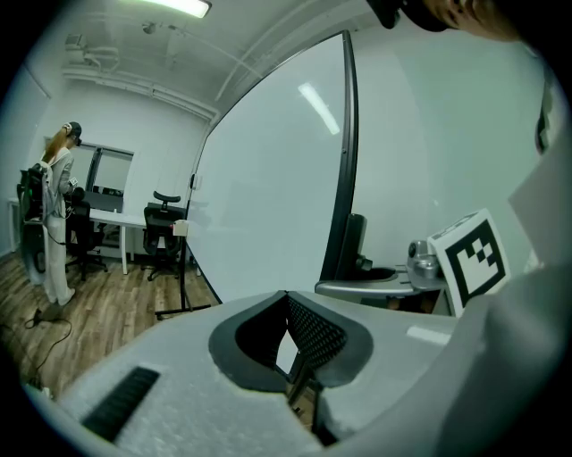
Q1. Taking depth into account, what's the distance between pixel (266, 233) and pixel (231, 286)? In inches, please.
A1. Roughly 8.0 inches

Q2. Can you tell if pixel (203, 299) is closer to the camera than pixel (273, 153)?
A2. No

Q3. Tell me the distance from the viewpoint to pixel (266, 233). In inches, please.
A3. Roughly 10.1 inches

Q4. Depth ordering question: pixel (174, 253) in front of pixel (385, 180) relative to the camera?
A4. No

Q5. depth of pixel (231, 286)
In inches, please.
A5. Roughly 13.2 inches

